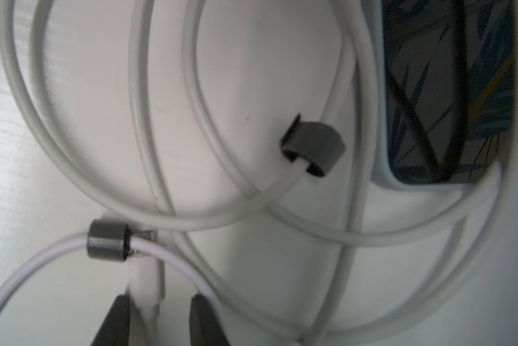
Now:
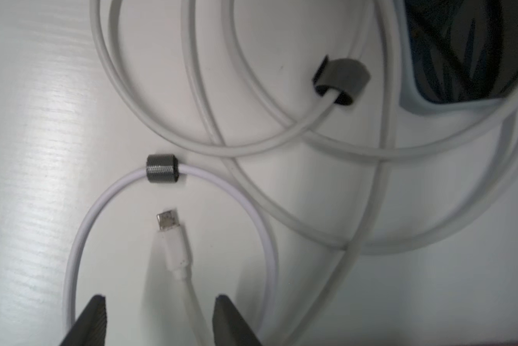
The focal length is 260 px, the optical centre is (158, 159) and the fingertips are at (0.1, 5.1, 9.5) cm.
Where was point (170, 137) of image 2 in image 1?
[105, 201]
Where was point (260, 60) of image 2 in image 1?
[222, 107]
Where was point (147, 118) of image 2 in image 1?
[75, 174]
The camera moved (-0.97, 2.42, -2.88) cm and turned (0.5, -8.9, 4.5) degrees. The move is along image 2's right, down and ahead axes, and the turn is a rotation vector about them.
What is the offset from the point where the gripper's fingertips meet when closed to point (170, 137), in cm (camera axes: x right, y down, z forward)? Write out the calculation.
Same point in image 1: (105, 201)
Lens distortion: small
Corrected for the turn = (105, 201) rotated by (-0.5, 8.9, -4.5) degrees = (149, 205)
Shift in y = 205 - 137 = 68 px
Pixels from centre = 205 - 159 = 46 px
Depth = (focal length * move down - pixels from centre * move ahead) / shift = (260 * 2.42 - 46 * (-2.88)) / 68 = (629.2 - (-132.48)) / 68 = 761.68 / 68 = 11.2 cm
Right of the camera = (x - centre x) * depth / focal length = (170 - 158) * 11.2 / 260 = 0.5 cm
Down from the camera = (y - centre y) * depth / focal length = (137 - 159) * 11.2 / 260 = -0.9 cm
From the fingertips = (right, down, depth) - fingertips = (0.5, -0.9, 11.2) - (0.1, 5.1, 9.5) = (0.4, -6.0, 1.7) cm
Between the fingers? no
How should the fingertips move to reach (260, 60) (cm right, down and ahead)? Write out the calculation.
Same point in image 1: (222, 107)
Lens distortion: small, but non-square pixels can throw off triangulation
Estimated depth ~ 12.7 cm
Right of the camera ~ 5.0 cm
Down from the camera ~ -4.5 cm
From the fingertips = (right, down, depth) - fingertips = (5.0, -4.5, 12.7) - (0.1, 5.1, 9.5) = (4.9, -9.6, 3.2) cm
Between the fingers? no
